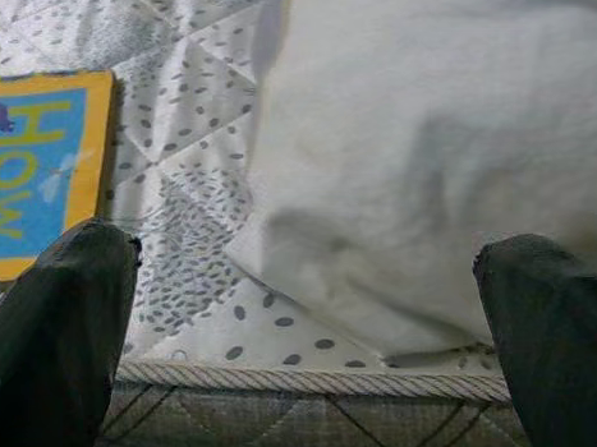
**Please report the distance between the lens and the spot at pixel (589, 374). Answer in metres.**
Approximately 0.070 m

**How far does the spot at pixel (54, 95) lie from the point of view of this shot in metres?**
Approximately 0.349 m

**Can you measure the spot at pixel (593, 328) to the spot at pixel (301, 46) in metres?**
Approximately 0.195 m

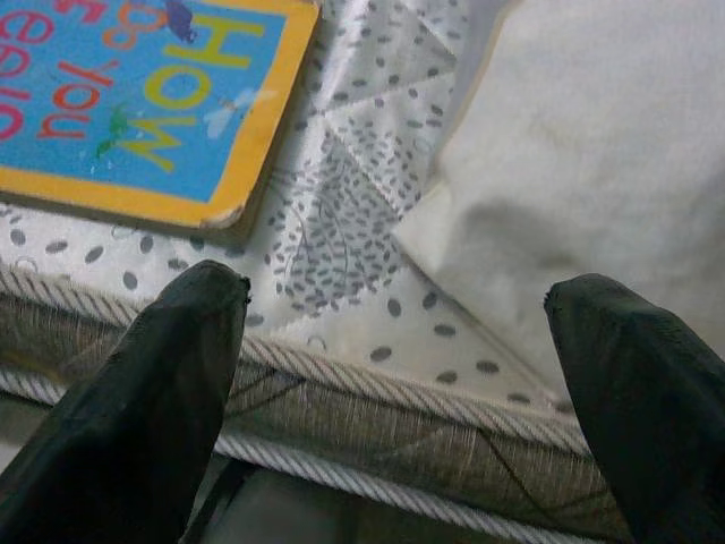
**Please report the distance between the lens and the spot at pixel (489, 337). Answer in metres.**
Approximately 0.192 m

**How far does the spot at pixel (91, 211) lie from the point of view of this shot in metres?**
Approximately 0.202 m

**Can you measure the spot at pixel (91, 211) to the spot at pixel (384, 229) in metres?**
Approximately 0.131 m

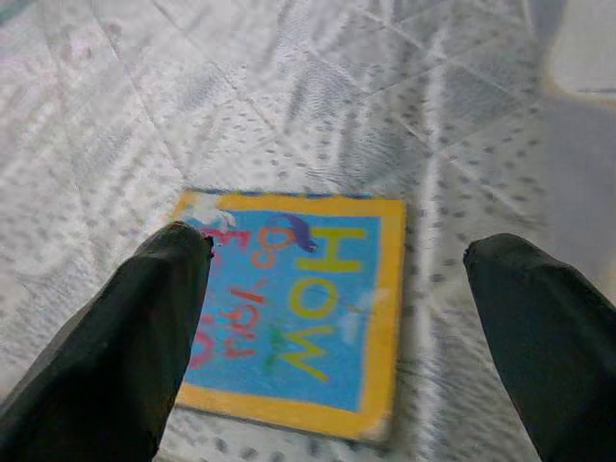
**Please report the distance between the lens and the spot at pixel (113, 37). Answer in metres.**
Approximately 0.630 m

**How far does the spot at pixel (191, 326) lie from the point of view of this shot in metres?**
Approximately 0.087 m

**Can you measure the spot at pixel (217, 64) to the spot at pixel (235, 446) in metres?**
Approximately 0.438 m

